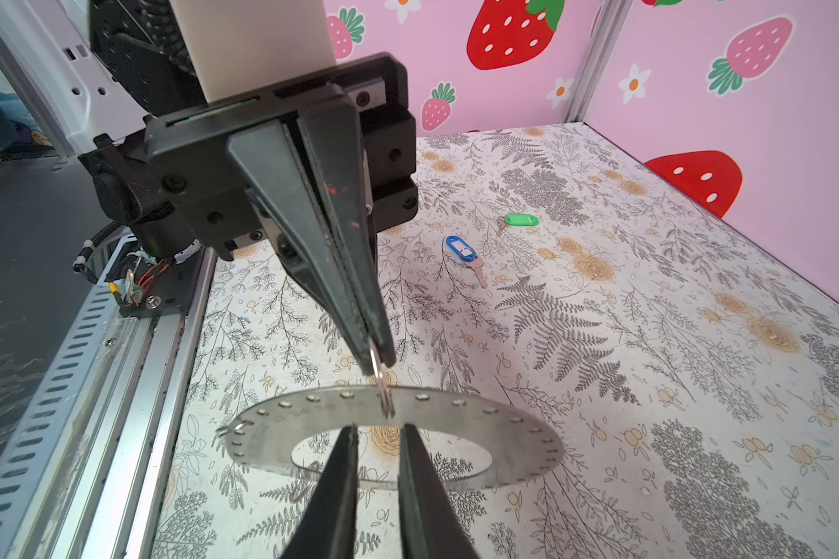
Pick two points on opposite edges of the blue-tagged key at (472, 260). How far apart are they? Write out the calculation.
Actual size ≈ 6.9 cm
Opposite edges: (451, 235), (484, 275)
Size in the image = √((484 - 451)² + (275 - 235)²) = 52 px
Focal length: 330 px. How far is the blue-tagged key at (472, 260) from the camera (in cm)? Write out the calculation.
Depth = focal length × actual size / size in the image = 330 × 6.9 / 52 = 43.8 cm
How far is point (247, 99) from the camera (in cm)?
12.4
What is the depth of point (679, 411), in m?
0.292
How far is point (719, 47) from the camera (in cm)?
48.4
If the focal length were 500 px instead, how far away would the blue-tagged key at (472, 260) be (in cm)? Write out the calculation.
Depth = focal length × actual size / size in the image = 500 × 6.9 / 52 = 66.3 cm
